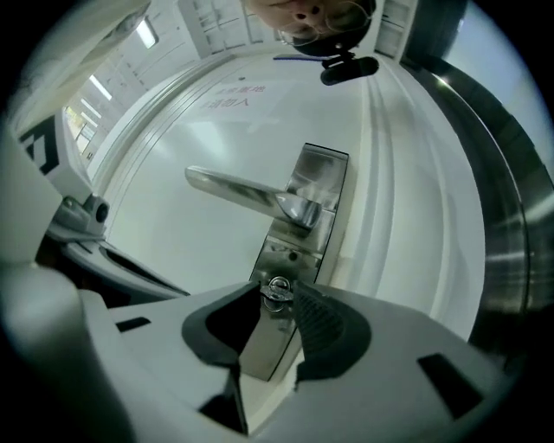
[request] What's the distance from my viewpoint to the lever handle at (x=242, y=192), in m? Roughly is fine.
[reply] Around 0.10m.
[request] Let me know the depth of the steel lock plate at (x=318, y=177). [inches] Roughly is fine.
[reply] Around 6in.
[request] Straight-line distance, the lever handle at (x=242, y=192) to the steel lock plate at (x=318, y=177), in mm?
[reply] Around 104mm.
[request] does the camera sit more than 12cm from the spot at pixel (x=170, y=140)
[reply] Yes.
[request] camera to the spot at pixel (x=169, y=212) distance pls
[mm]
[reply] Around 186mm.
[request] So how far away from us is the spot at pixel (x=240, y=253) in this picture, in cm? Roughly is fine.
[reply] Around 15cm.
